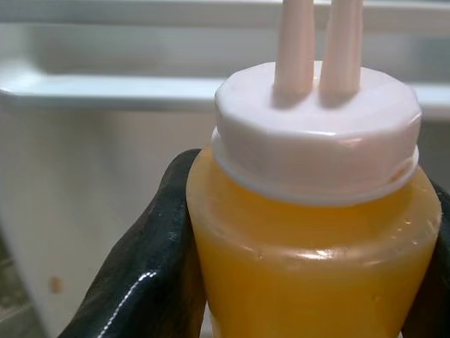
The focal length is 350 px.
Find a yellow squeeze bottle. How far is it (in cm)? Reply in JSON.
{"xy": [315, 208], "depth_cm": 5.6}
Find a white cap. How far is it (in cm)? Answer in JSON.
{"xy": [310, 132], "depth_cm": 5.2}
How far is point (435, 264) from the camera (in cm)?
6.1
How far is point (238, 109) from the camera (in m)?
0.06
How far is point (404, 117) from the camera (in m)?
0.06
